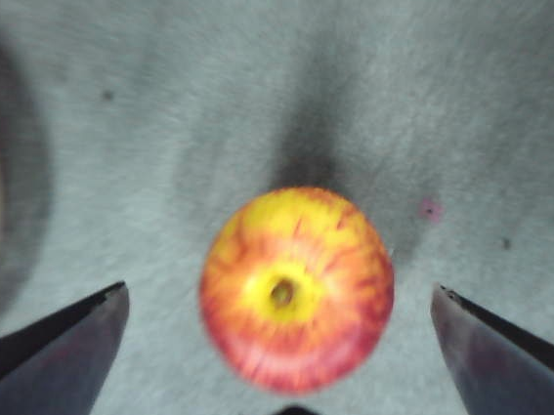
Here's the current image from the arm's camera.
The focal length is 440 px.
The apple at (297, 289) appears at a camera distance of 5.8 inches.
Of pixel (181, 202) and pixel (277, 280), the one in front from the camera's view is pixel (277, 280).
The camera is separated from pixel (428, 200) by 8.0 inches.
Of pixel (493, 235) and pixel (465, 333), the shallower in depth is pixel (465, 333).
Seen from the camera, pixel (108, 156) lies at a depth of 8.4 inches.
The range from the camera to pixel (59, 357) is 3.7 inches.
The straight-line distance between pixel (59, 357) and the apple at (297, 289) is 2.9 inches.
